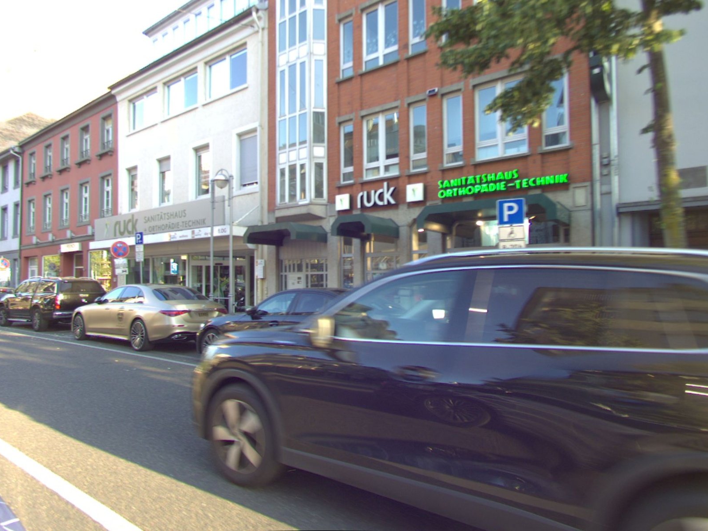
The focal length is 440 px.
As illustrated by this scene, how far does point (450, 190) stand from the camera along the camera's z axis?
10.1 m

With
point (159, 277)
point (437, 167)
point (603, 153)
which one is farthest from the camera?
point (159, 277)

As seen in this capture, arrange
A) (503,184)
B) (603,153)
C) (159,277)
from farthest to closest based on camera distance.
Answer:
(159,277), (503,184), (603,153)

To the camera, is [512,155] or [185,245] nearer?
[512,155]

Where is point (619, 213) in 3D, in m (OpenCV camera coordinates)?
(4.83, -0.93, 8.42)

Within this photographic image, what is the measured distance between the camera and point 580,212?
28.7 feet

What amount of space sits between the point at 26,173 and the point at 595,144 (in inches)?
1181

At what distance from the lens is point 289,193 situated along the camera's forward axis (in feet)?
41.5

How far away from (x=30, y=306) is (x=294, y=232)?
10.4 meters

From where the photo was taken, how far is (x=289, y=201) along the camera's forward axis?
41.4ft

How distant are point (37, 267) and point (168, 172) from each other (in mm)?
13522

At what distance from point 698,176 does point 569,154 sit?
203 centimetres

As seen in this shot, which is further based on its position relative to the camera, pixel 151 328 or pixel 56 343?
pixel 56 343

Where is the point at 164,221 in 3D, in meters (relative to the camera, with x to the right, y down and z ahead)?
(-6.53, -1.48, 14.80)

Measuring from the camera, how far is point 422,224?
919 centimetres

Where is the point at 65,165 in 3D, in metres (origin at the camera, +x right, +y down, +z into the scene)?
(-15.64, -5.26, 22.89)

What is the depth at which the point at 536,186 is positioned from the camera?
30.3ft

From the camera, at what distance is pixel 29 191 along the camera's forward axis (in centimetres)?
2531

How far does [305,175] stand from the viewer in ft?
46.6

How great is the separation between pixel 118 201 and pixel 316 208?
463 inches

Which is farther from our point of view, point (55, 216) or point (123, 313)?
point (55, 216)

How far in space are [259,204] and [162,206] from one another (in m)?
5.91

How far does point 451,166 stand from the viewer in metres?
10.2
